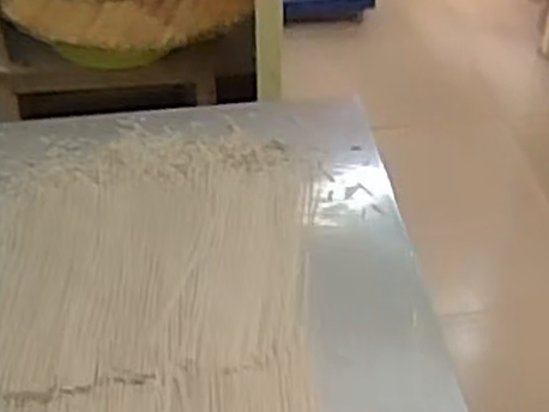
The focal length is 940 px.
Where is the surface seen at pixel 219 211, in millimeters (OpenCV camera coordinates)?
(-54, 5, 927)

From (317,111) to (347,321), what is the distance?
1.005ft

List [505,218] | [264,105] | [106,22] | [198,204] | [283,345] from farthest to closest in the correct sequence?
[505,218]
[106,22]
[264,105]
[198,204]
[283,345]

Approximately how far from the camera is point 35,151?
101.4cm

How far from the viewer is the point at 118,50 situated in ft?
5.192

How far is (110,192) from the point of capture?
3.136 feet

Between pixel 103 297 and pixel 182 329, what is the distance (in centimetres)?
8.5

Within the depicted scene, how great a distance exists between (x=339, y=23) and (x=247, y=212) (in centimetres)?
187.2

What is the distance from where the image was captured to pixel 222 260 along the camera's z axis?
2.895ft

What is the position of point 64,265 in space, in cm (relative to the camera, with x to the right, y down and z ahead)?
(-19.6, 5.5, 87.5)

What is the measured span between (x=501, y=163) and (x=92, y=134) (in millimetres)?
1269

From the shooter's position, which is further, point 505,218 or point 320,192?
point 505,218

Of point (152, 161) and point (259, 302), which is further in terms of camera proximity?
point (152, 161)

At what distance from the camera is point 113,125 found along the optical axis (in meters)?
1.054

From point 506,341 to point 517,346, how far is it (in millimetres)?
23

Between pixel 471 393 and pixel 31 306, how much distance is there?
1165 millimetres

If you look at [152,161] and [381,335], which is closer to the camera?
[381,335]

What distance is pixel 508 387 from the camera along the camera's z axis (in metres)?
1.800

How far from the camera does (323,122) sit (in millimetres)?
1067

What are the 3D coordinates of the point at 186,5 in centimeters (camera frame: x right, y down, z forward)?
(-15.4, -35.1, 163.6)

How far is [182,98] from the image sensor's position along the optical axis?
191.0cm

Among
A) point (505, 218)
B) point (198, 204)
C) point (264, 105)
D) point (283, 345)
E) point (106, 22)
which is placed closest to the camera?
point (283, 345)

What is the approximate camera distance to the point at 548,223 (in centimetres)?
203.0
